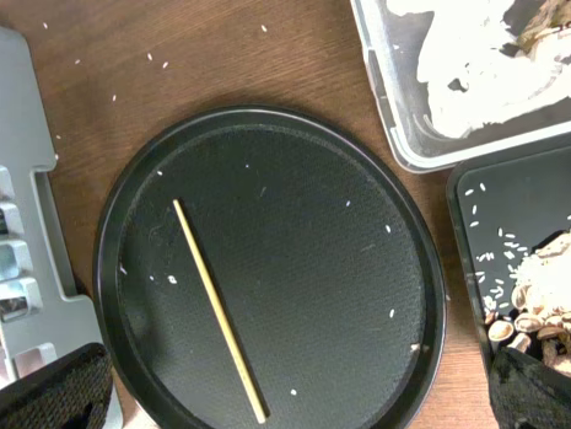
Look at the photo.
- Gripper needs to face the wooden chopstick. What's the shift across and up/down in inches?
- Left: 2.1 inches, then down: 9.8 inches.
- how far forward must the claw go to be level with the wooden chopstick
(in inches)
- 8.8 inches.
